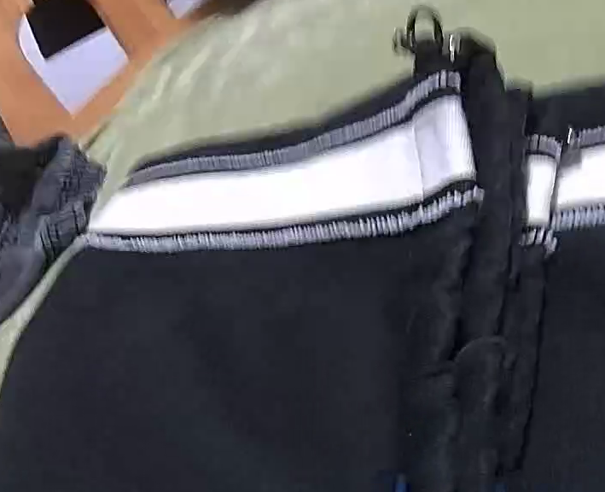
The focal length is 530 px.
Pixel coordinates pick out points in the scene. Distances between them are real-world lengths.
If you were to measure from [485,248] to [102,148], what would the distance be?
54.7cm

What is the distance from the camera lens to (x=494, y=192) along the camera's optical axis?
0.468 ft

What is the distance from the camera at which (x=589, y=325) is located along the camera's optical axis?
4.42 inches

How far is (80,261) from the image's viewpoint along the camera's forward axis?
26.3 centimetres

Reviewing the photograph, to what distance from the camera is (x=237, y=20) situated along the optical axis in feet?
2.426

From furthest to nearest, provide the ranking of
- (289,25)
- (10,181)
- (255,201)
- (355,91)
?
1. (289,25)
2. (10,181)
3. (355,91)
4. (255,201)

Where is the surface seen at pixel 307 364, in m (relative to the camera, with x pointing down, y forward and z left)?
(0.034, 0.152, -0.001)

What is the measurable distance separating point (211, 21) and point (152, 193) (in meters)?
0.639

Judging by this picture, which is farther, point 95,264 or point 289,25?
point 289,25

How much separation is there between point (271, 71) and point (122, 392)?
340 mm

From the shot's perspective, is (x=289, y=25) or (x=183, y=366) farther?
(x=289, y=25)

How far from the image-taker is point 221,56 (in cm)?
60.4

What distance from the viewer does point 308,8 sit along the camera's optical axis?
581 millimetres

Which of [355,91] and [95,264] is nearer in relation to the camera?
[95,264]

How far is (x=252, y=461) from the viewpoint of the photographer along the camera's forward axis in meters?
0.138

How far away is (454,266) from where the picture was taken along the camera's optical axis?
0.436 feet

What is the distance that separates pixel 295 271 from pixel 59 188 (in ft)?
1.343

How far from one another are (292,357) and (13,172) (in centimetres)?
46.7

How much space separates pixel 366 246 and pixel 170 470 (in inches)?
3.69

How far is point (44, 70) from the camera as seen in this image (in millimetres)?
635

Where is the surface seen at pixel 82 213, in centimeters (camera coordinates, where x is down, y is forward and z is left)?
(-3.7, 44.4, 19.9)

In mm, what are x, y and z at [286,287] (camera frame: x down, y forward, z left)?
(14, 178, 5)

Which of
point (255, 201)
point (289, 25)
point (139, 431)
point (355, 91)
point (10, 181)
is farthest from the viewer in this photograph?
point (289, 25)
